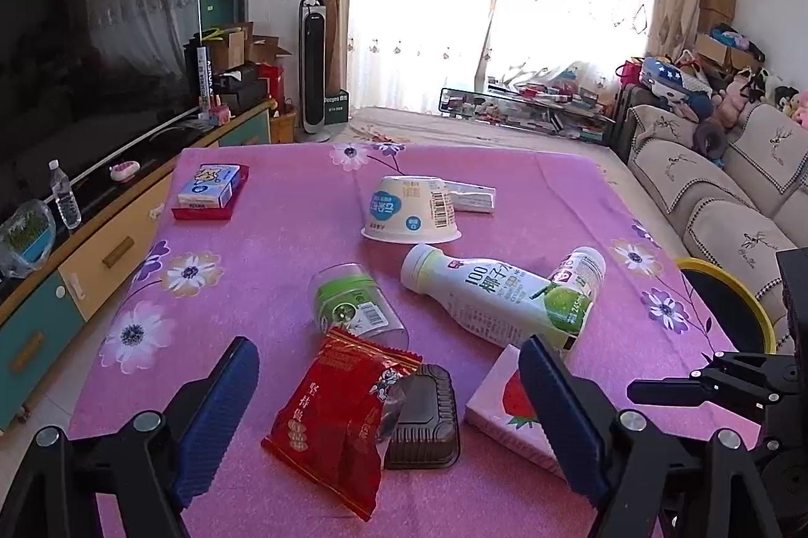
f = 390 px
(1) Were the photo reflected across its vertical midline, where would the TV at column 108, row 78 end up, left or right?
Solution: Right
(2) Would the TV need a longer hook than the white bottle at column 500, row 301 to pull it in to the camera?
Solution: Yes
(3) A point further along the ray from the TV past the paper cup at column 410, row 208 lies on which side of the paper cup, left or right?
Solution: Right
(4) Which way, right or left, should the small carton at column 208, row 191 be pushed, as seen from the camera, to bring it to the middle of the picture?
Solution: Right
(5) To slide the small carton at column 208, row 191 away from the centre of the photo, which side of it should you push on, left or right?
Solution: Right
